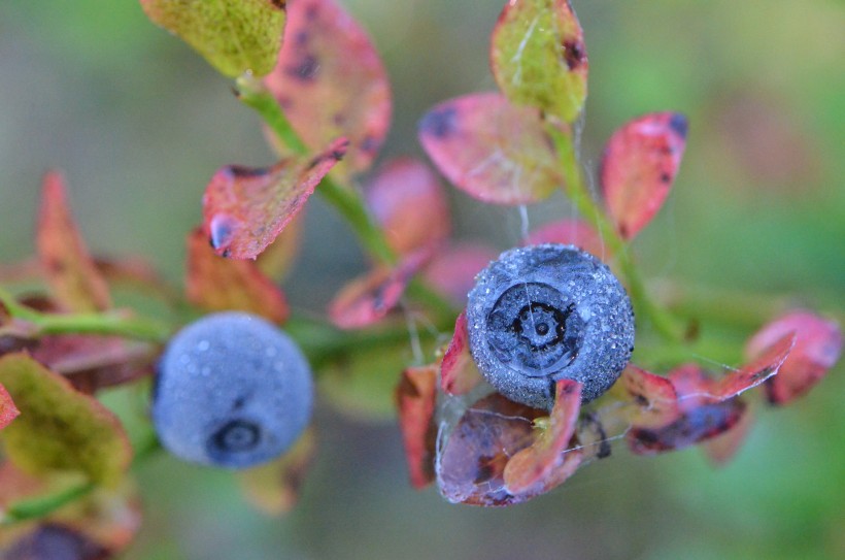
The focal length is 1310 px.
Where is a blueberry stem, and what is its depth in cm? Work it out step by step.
Pixel: (336, 192)
Edges: (239, 78), (451, 318)
Size in the image = sqrt((451 - 239)^2 + (318 - 78)^2) = 320 px
Physical size: about 1.6 cm
Distance = focal length * physical size / size in the image = 1310 * 1.6 / 320 = 6.5 cm
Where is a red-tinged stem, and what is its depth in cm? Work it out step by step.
Pixel: (610, 237)
Edges: (548, 126), (672, 340)
Size in the image = sqrt((672 - 548)^2 + (340 - 126)^2) = 247 px
Physical size: about 1.2 cm
Distance = focal length * physical size / size in the image = 1310 * 1.2 / 247 = 6.4 cm
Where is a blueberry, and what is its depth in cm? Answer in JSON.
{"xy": [549, 324], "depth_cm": 5.4}
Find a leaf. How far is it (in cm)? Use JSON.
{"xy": [492, 149], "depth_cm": 6.6}
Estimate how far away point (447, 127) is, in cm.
6.7
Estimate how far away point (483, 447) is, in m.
0.057
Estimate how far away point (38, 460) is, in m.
0.068
